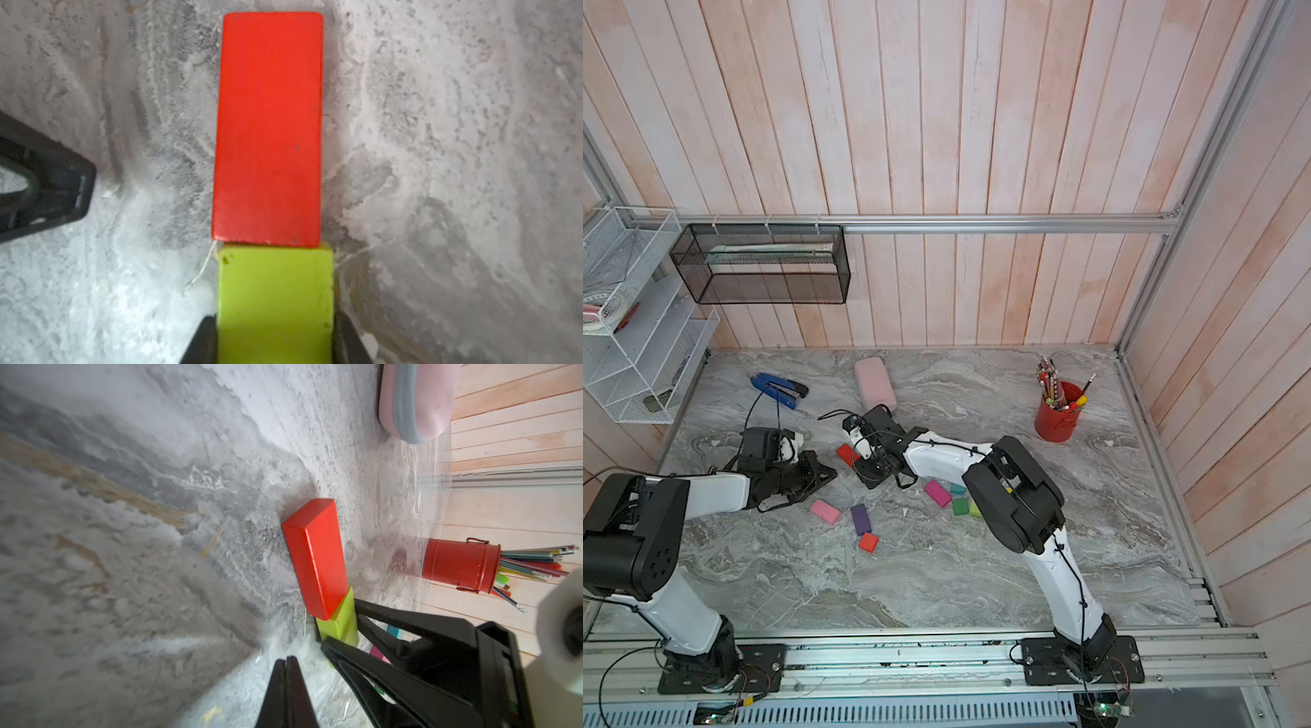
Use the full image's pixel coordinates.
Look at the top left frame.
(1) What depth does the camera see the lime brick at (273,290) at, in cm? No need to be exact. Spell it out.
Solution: Nine centimetres.
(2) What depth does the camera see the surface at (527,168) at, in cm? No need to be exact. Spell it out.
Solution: Ten centimetres.
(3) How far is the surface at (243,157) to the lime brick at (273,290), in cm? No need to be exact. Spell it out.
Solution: Three centimetres.
